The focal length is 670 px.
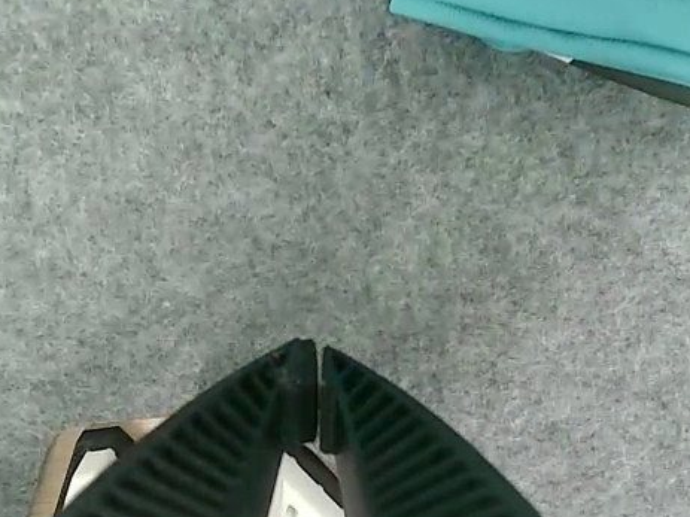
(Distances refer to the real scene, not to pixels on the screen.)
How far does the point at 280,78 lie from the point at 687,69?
111 millimetres

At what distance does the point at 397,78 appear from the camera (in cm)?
20.2

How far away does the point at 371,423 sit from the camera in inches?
4.38

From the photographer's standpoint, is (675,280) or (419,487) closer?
(419,487)

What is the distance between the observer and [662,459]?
0.811 ft

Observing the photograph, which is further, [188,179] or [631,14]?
[188,179]

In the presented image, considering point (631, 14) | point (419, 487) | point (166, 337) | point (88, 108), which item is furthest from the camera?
point (166, 337)

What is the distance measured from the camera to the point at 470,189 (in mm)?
214

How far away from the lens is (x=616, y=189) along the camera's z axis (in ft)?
0.704

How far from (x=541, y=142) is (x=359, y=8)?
0.228ft

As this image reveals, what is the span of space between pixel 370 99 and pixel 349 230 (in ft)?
0.139

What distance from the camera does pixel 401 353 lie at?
0.766ft

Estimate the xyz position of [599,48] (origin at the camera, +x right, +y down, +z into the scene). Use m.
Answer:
(0.062, -0.052, 0.163)

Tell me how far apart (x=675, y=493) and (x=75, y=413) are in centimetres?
22.3

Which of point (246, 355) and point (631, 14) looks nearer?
point (631, 14)

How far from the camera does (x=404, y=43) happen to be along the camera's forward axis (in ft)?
0.654

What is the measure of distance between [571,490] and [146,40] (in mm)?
213

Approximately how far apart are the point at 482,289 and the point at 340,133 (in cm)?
7.1

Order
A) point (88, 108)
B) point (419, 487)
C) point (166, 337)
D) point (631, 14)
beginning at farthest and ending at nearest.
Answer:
point (166, 337) → point (88, 108) → point (631, 14) → point (419, 487)

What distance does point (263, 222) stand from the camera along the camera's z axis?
217mm

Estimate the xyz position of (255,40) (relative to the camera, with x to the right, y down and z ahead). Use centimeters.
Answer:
(-2.6, -6.4, 19.9)

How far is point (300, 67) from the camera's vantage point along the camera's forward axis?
7.92 inches

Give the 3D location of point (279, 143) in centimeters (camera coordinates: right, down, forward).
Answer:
(-2.0, -3.6, 20.9)
